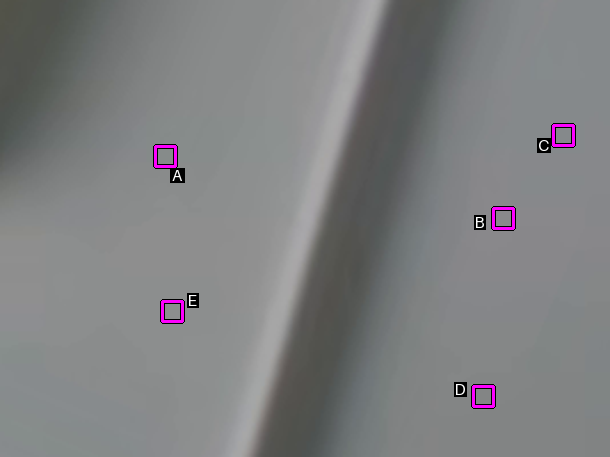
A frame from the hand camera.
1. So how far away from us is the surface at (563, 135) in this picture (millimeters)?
362 mm
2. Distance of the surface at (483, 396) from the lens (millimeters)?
344 mm
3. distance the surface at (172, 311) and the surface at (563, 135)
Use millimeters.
107 mm
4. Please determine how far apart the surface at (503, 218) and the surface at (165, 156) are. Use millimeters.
87 mm
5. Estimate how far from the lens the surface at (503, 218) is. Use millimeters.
357 mm
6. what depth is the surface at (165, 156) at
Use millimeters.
365 mm
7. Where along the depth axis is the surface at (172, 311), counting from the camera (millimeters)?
353 mm
